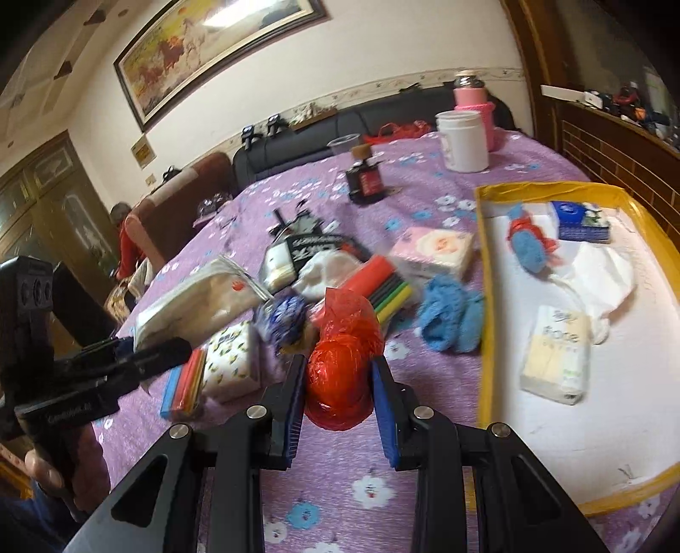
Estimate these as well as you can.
How wide is the red plastic bag at pixel <338, 389> where the fingers would close on it in centimeters? Format: JSON
=> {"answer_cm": 2.6}
whats closer to the camera the red plastic bag at pixel <338, 389> or the blue fluffy cloth at pixel <449, 314>
Format: JSON
=> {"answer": "red plastic bag"}
